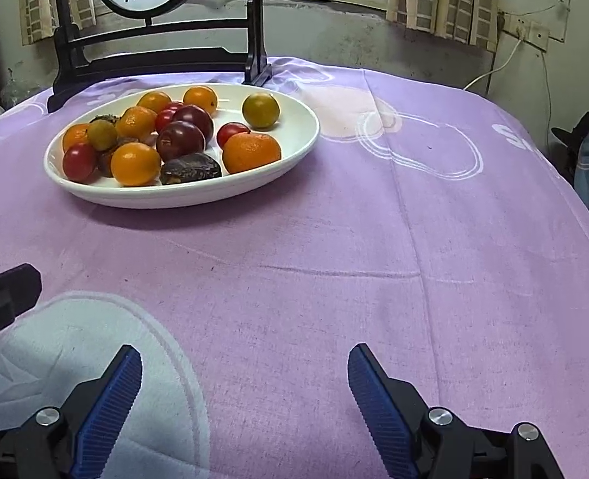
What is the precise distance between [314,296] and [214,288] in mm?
57

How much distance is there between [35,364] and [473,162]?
0.412 m

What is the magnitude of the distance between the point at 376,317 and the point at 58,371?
176 mm

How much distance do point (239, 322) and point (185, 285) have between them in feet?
0.136

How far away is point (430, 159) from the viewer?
31.4 cm

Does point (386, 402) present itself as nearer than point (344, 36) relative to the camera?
Yes

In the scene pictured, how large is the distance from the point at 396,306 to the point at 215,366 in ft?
0.349

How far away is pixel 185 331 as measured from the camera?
0.530 ft

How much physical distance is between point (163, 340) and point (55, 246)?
12.3 centimetres

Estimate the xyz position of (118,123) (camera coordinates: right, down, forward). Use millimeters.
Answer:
(-165, -116, 276)

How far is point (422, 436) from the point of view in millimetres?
70

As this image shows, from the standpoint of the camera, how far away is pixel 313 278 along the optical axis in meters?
0.198

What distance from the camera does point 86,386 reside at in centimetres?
7.6

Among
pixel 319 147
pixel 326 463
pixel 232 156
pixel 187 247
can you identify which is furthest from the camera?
pixel 319 147

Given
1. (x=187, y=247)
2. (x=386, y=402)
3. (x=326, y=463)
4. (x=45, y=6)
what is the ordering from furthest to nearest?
(x=45, y=6)
(x=187, y=247)
(x=326, y=463)
(x=386, y=402)

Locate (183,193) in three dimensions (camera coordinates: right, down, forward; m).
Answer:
(-0.068, -0.029, 0.199)

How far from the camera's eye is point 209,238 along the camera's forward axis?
216mm

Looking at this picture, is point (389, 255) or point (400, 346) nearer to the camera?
point (400, 346)

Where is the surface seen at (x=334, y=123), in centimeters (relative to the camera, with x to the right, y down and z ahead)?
(4.8, -13.1, 36.3)

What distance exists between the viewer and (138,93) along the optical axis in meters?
0.352

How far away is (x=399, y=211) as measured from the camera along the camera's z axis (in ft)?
0.832

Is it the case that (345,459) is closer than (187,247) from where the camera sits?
Yes

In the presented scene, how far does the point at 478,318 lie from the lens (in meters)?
0.181
